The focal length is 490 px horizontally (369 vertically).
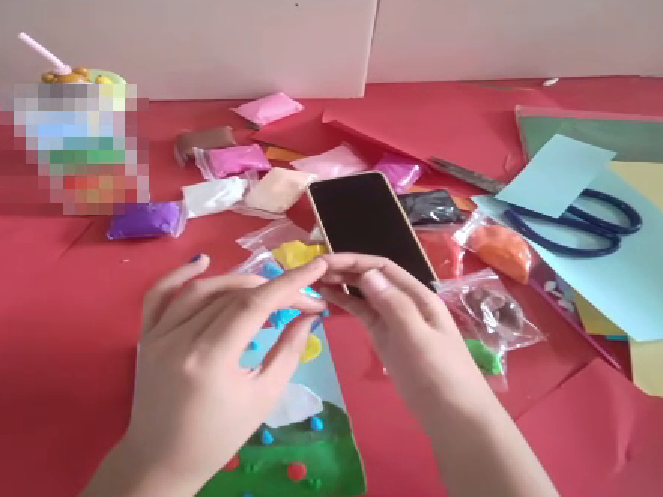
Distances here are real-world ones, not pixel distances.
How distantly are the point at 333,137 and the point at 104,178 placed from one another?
24.8 cm

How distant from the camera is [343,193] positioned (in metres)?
0.458

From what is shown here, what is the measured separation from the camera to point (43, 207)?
0.467m

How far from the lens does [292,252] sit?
420 millimetres

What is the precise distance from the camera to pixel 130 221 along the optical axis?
43.5 centimetres

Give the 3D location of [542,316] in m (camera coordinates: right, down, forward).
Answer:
(0.164, 0.069, 0.409)

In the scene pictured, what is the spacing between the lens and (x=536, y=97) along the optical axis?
1.925 ft

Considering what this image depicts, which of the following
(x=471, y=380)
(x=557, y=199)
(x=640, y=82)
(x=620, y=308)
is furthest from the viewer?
(x=640, y=82)

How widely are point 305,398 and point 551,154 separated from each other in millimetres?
396

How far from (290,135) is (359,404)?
364 millimetres

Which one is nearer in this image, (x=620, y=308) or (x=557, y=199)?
(x=620, y=308)

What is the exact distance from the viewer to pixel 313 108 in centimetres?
56.1

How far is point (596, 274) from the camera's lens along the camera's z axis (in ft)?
1.373

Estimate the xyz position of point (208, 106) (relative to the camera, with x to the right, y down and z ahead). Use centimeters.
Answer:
(-15.0, -22.7, 55.8)

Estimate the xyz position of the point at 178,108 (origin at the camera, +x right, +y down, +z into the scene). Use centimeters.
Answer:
(-18.7, -22.6, 55.7)

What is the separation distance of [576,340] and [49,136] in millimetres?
472

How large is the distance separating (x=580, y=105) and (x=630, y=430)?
448 millimetres

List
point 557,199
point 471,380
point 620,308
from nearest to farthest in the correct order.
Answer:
point 471,380 → point 620,308 → point 557,199

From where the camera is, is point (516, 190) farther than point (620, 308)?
Yes

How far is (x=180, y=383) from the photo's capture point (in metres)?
0.203

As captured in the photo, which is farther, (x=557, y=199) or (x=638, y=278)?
(x=557, y=199)

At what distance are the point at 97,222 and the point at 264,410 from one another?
1.080 ft

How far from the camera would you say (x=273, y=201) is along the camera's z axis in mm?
459
